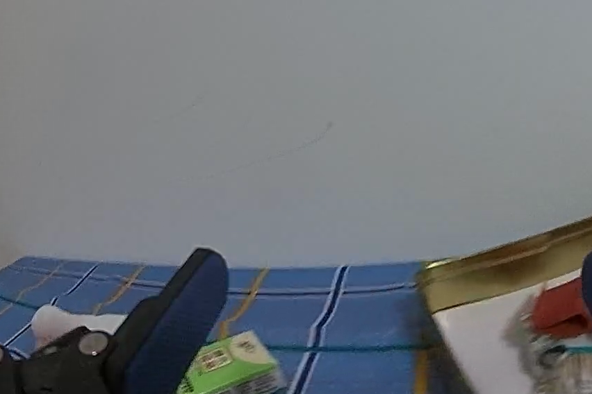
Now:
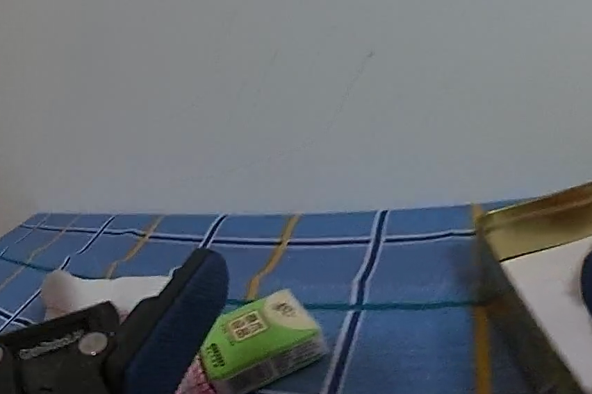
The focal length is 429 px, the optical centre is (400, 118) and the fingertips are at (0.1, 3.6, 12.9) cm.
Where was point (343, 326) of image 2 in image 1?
[300, 364]
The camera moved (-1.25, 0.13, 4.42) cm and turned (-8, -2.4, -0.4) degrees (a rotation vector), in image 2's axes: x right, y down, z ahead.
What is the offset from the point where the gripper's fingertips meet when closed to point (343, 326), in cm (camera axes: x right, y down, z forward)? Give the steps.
Match in image 1: (300, 364)
Lens distortion: too large to triangulate
Depth by eye ≈ 22.2 cm
Right of the camera ≈ -3.2 cm
Down from the camera ≈ 11.8 cm
From the fingertips = (right, down, depth) − fingertips = (-3.2, 11.8, 22.2) − (0.1, 3.6, 12.9) = (-3.3, 8.2, 9.3) cm
Between the fingers? no
